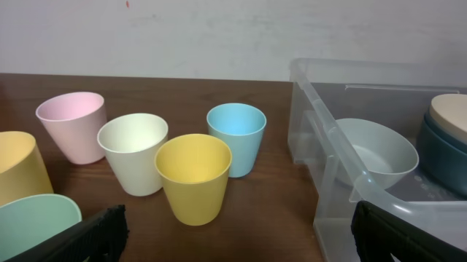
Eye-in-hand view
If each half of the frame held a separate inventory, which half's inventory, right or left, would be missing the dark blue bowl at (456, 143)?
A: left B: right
A
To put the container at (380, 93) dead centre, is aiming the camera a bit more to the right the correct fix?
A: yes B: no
A
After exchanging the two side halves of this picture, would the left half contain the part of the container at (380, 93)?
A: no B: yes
B
